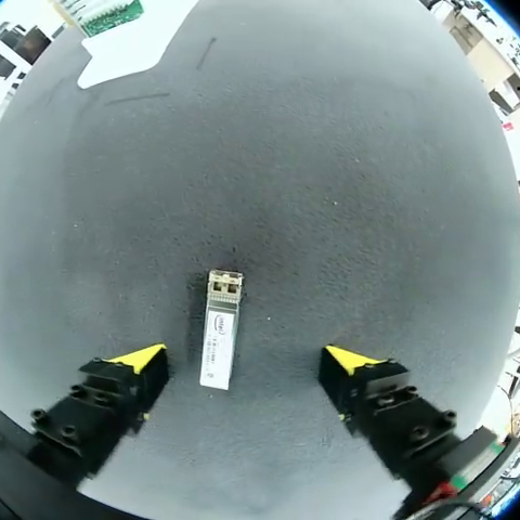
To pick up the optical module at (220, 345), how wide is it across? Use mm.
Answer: Approximately 14 mm
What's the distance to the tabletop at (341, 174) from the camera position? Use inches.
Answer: Approximately 4.0 in
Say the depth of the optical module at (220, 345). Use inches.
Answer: Approximately 3.8 in
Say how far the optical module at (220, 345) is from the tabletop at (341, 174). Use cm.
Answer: Approximately 10.2 cm
